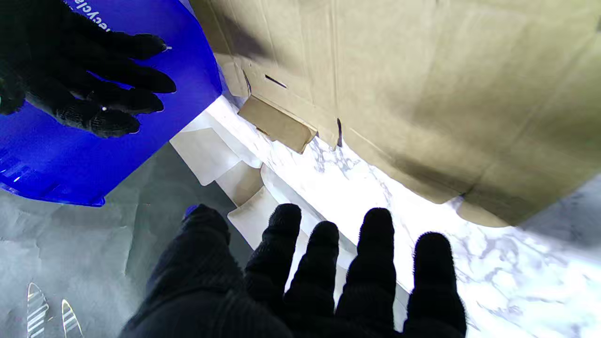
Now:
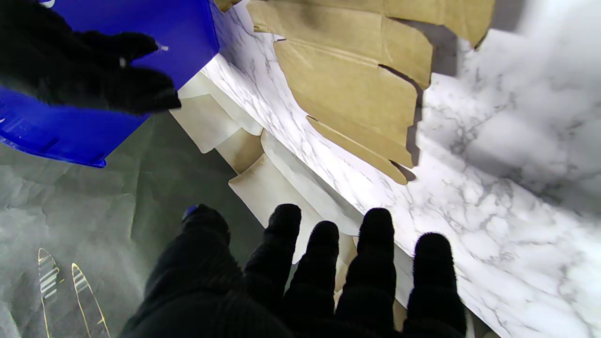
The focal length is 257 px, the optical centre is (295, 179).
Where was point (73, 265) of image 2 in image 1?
[63, 301]
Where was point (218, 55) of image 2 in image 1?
[221, 97]
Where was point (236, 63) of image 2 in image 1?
[238, 104]
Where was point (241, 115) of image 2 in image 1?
[241, 148]
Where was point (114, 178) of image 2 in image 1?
[112, 210]
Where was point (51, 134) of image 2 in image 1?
[52, 178]
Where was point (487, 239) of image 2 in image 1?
[494, 291]
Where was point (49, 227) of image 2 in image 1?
[42, 260]
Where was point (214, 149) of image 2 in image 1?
[214, 181]
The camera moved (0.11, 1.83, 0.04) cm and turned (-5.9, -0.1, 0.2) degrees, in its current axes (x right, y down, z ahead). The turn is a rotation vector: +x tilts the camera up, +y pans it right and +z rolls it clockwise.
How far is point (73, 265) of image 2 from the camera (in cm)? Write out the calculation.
Same point in image 1: (63, 301)
Lens distortion: small
With the camera's turn undone = (63, 301) rotated by (5.9, 0.1, -0.2) degrees = (74, 271)
Disparity in y = 271 - 265 = 6 px, too small to triangulate
Depth by eye ≈ 67.9 cm
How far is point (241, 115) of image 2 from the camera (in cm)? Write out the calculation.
Same point in image 1: (241, 148)
Lens distortion: small
With the camera's turn undone = (241, 148) rotated by (5.9, 0.1, -0.2) degrees = (240, 121)
Disparity in y = 121 - 115 = 6 px, too small to triangulate
Depth by eye ≈ 80.0 cm
